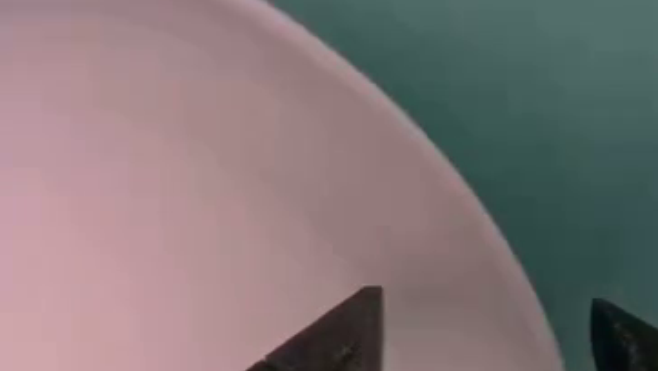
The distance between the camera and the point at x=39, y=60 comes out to 5.3 in.
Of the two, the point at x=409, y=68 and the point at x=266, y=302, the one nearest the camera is the point at x=409, y=68.
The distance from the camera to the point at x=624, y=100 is 3.9 in.
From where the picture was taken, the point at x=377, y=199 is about 4.7 in away.
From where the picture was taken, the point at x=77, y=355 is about 6.2 in away.
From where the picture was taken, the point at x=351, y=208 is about 4.9 in away.
